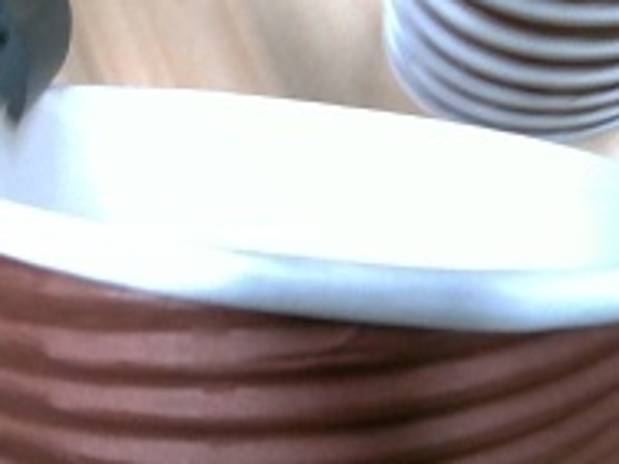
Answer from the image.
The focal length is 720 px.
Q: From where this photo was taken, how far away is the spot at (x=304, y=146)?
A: 12.6 cm
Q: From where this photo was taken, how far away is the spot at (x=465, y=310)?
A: 5.1 cm
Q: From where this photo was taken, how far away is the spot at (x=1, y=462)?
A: 5.7 cm
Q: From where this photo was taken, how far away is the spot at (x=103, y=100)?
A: 11.2 cm
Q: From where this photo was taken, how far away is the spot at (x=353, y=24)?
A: 23.9 cm
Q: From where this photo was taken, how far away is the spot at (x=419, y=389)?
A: 5.4 cm
